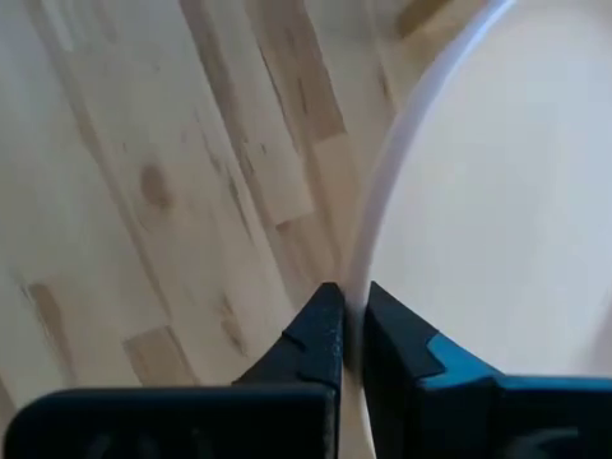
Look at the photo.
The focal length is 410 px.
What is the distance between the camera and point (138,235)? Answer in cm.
31.1 cm
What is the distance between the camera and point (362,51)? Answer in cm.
32.1 cm
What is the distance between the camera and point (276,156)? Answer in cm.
32.0 cm
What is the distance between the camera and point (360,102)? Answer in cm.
32.5 cm
